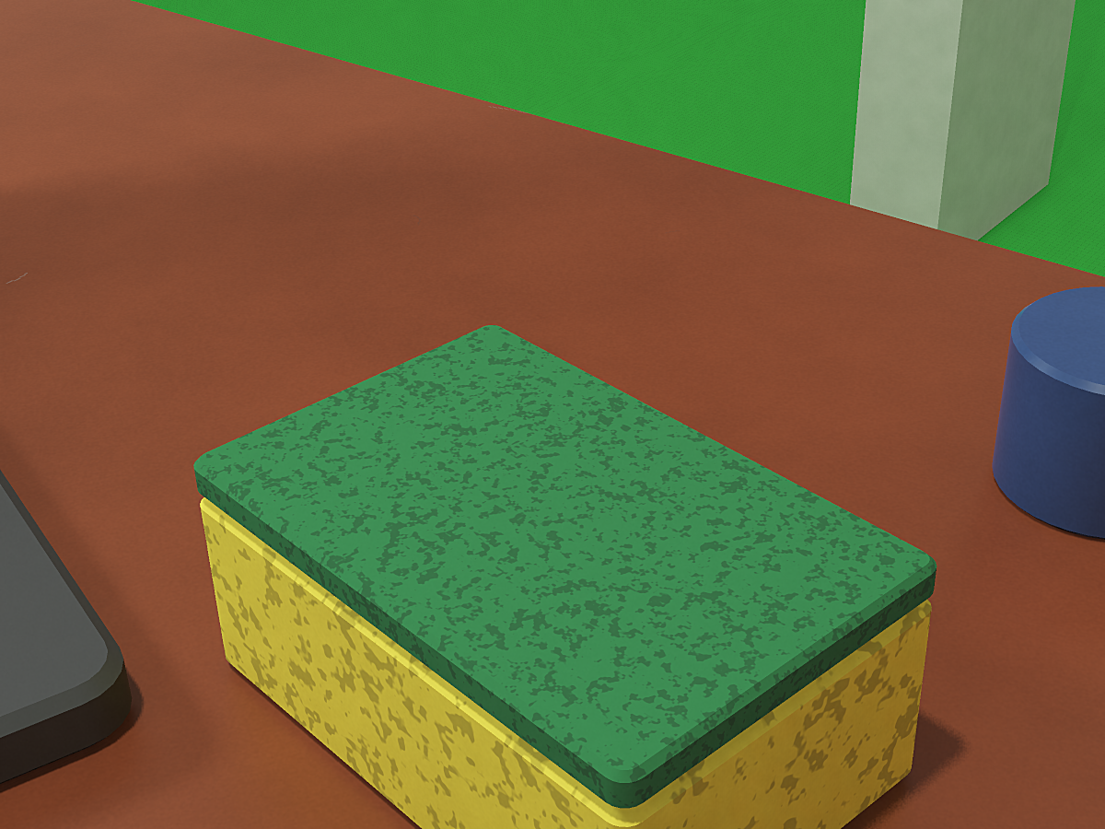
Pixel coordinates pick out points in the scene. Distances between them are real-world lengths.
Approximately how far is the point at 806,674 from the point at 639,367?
5.61 inches

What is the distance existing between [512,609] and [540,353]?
0.065 metres

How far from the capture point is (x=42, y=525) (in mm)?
299

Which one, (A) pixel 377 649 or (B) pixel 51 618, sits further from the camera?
(B) pixel 51 618

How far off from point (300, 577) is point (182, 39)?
32.7 cm

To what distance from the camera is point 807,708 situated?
0.688 ft

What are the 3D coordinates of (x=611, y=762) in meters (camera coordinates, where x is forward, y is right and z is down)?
(0.190, 0.007, 0.040)

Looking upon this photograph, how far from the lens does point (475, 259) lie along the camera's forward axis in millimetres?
384

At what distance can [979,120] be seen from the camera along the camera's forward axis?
7.256 feet

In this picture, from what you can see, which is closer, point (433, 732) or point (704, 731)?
point (704, 731)

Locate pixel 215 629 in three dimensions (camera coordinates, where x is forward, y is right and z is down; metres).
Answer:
(0.273, -0.056, 0.035)

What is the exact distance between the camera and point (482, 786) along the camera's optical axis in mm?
213

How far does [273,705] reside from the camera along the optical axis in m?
0.257

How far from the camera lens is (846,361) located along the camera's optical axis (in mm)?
341

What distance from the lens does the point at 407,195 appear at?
0.415 meters

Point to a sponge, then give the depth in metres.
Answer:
(562, 604), 0.214 metres

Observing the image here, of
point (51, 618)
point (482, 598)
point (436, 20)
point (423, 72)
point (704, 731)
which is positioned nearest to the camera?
point (704, 731)

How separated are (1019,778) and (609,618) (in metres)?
0.072
